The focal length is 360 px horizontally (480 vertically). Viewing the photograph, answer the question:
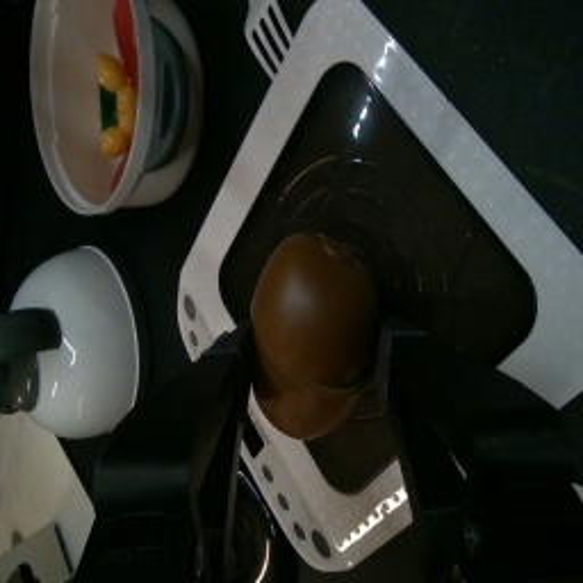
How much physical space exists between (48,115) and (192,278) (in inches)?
5.20

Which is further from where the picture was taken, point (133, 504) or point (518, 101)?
point (518, 101)

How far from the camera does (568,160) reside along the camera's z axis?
0.14 metres

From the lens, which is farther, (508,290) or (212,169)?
(212,169)

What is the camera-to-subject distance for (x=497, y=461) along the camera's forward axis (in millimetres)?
71

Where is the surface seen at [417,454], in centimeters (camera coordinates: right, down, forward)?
(3.8, 3.8, 11.0)

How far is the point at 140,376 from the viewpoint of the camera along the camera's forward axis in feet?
0.88

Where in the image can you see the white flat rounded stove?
(433,240)

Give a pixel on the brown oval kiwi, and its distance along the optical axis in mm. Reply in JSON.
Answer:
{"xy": [313, 331], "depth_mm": 115}

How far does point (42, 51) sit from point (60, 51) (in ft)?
0.03

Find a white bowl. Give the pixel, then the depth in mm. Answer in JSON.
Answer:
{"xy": [69, 376], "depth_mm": 247}

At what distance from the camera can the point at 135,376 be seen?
267 millimetres

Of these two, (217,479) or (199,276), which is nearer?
(217,479)

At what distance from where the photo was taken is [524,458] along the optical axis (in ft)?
0.23

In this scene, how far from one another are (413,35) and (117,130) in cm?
18.2

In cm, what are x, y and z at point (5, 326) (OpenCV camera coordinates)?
(-18.4, 1.8, 22.6)

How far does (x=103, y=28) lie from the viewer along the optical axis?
0.23 m

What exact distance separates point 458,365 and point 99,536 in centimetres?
8.8

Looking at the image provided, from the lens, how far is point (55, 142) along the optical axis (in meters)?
0.24

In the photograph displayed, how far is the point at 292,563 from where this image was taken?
8.60 inches
